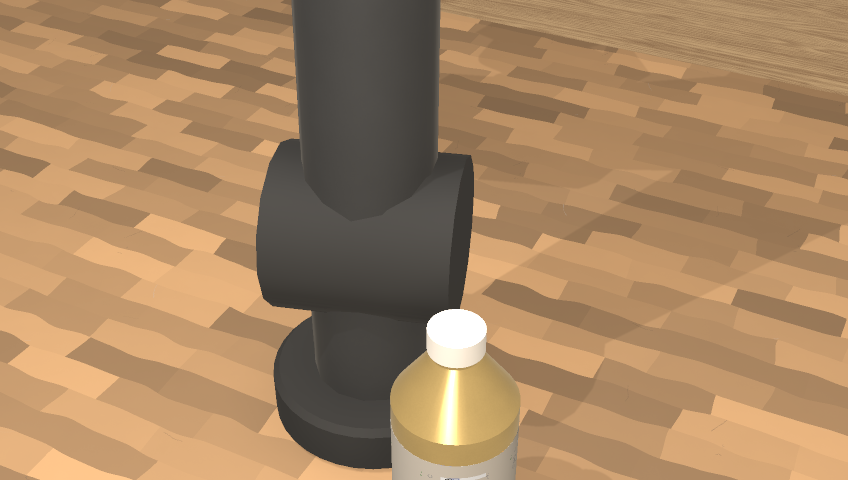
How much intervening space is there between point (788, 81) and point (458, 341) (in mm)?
2224

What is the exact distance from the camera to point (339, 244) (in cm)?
59.8

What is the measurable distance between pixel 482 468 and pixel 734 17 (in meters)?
2.503

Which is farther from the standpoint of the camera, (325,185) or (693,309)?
(693,309)

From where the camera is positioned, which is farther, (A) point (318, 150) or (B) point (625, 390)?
(B) point (625, 390)

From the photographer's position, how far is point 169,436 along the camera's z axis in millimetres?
698

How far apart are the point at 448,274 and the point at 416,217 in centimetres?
3.5

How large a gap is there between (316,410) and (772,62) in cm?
222.8

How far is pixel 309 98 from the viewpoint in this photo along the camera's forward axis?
1.878 ft

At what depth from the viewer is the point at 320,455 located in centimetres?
67.6

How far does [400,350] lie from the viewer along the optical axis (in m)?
0.656

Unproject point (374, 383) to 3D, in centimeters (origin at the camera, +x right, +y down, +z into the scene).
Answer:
(-3.0, 8.7, 66.6)

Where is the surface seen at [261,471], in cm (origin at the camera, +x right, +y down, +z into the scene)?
(-10.0, 14.3, 67.4)

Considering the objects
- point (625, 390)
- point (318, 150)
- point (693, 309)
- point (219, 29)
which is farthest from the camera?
point (219, 29)

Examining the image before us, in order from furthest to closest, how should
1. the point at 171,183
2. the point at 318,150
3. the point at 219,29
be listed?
the point at 219,29
the point at 171,183
the point at 318,150

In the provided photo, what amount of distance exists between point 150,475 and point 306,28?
29.9 cm

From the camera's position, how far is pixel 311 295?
62.0cm

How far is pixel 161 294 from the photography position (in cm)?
81.4

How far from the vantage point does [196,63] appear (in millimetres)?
1113

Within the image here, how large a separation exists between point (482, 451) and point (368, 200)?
0.146 metres

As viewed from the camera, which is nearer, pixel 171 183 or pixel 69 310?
pixel 69 310

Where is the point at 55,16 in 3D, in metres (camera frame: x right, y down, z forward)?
(-0.405, -0.246, 1.204)

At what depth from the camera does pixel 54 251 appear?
0.857m
